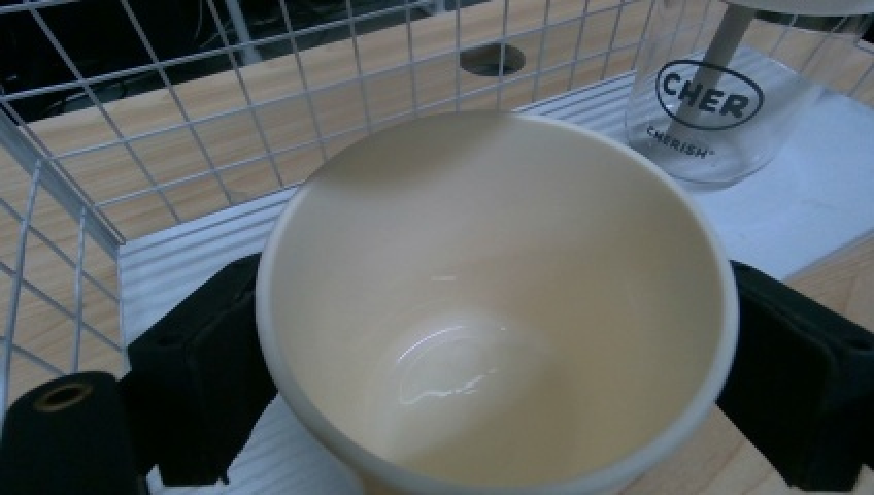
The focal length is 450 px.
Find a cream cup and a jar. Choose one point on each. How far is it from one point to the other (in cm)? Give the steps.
Cream cup: pixel (495, 310), depth ≈ 13.0 cm
Jar: pixel (712, 114), depth ≈ 18.1 cm
Gap across the image ≈ 12.0 cm
Depth gap = 18.1 - 13.0 = 5.1 cm
Total distance = √(gap across the image² + depth gap²) = √(12.0² + 5.1²) = 13.0 cm
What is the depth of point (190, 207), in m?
0.238
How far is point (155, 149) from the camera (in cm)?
27.0
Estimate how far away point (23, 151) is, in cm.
16.2
